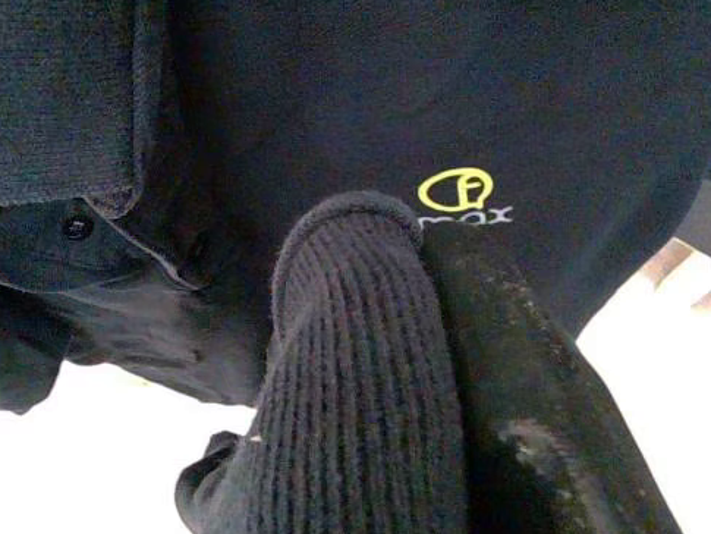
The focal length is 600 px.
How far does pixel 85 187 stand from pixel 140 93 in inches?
0.85

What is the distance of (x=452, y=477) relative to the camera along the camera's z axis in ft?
0.19

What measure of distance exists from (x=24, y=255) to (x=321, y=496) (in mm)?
171

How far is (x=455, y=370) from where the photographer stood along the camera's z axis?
65mm

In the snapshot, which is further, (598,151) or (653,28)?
(598,151)

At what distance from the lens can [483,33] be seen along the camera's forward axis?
0.15 m

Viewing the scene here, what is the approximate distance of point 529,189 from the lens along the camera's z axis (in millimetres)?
226

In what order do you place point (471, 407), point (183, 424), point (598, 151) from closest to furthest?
point (471, 407)
point (598, 151)
point (183, 424)

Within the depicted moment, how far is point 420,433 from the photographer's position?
0.06 metres

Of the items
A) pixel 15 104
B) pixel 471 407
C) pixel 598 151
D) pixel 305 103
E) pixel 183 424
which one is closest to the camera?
pixel 471 407

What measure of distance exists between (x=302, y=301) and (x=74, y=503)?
2.373 ft

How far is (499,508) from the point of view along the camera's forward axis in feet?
0.19

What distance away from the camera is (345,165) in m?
0.19

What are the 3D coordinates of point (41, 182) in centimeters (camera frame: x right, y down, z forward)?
(-6.1, -1.6, 11.1)

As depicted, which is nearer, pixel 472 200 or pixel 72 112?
pixel 72 112

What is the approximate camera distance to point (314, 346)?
61 mm

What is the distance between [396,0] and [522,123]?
0.07 m

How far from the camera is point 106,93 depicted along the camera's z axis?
11.0 cm

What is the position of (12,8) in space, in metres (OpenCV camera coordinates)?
(-0.057, -0.043, 0.095)

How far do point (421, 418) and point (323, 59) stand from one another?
0.374 feet

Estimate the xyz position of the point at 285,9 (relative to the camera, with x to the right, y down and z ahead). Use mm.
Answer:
(-16, -59, 135)

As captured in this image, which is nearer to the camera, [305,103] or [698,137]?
[305,103]

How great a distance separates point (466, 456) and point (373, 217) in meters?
0.03
